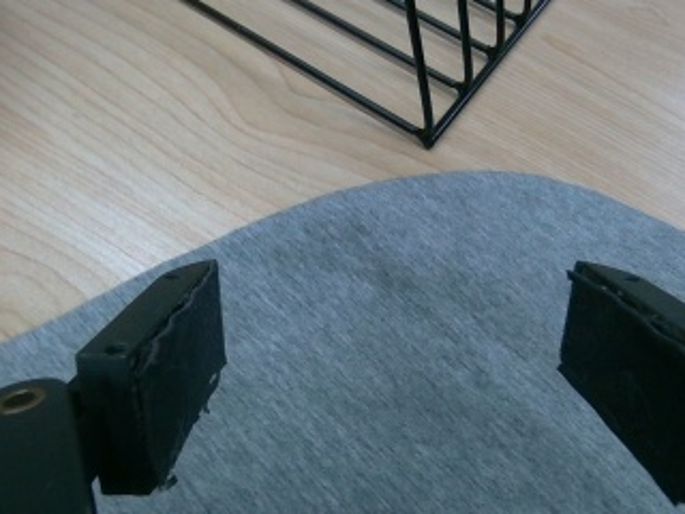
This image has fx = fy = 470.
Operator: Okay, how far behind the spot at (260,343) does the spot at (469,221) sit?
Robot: 2 centimeters
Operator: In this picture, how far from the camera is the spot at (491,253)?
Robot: 15 centimeters
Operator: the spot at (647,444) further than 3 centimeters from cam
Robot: Yes
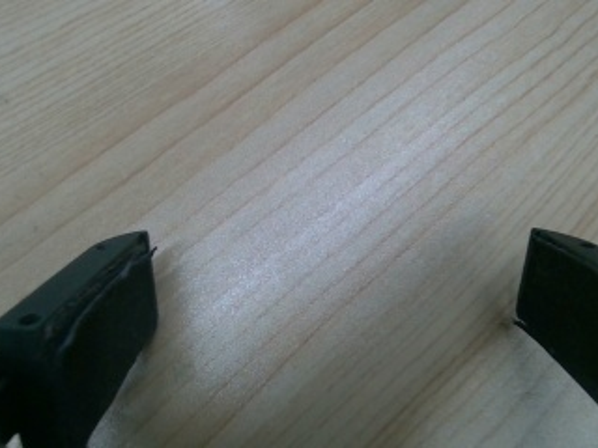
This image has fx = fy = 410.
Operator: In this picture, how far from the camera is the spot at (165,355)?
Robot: 9 centimeters
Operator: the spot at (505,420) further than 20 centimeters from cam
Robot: No
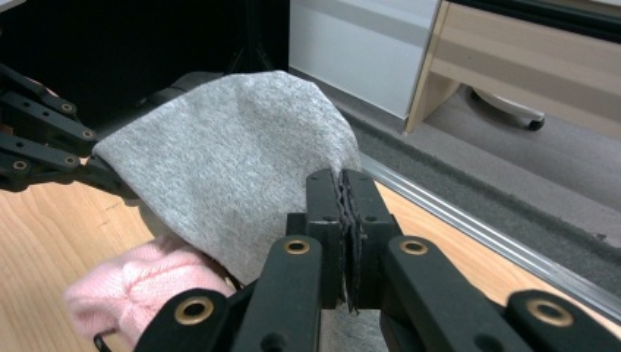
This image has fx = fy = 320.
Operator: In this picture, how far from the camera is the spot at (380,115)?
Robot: 154 centimeters
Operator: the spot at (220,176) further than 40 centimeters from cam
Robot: No
